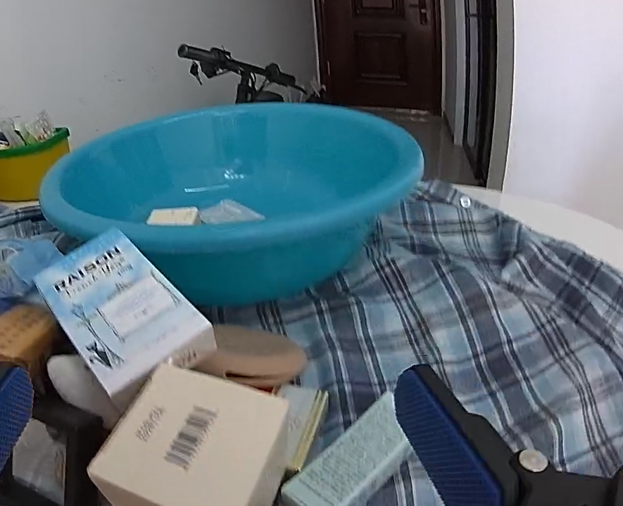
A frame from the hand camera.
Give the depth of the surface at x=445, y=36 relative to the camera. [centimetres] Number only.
345.1
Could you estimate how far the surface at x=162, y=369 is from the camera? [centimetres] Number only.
16.6
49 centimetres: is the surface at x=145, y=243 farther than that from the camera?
No.
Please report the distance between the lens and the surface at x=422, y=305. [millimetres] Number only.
319
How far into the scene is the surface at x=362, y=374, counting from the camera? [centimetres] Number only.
27.3
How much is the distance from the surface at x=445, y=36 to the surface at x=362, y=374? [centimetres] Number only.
394.8
